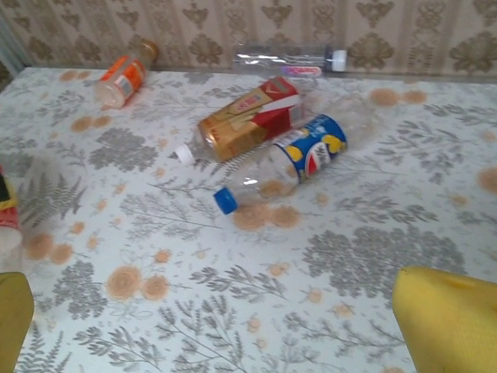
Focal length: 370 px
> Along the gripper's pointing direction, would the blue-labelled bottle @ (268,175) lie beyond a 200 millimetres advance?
yes
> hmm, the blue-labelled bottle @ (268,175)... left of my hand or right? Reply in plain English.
The answer is right.
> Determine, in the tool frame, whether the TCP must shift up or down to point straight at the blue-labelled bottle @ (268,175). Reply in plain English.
Move down.
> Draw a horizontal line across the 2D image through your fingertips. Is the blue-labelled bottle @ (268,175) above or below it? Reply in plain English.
The blue-labelled bottle @ (268,175) appears above the fingertips in the 2D image.
